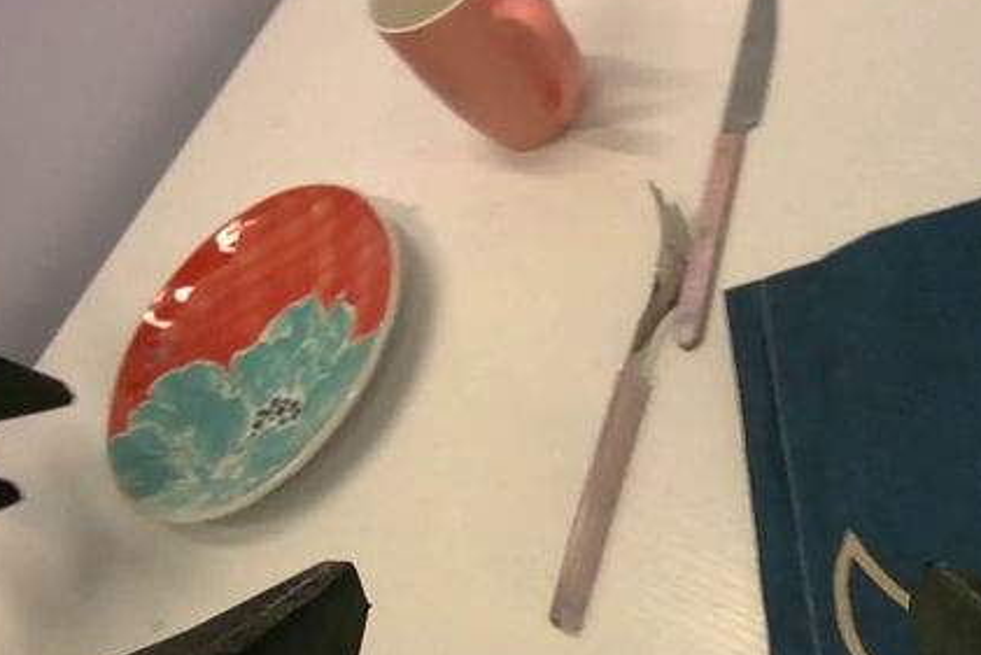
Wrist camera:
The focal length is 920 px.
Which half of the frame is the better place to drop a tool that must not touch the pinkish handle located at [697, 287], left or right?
left
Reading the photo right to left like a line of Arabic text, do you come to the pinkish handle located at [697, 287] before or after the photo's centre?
before
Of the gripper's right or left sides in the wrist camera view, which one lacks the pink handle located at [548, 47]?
right
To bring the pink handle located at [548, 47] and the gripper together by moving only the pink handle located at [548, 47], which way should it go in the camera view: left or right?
right
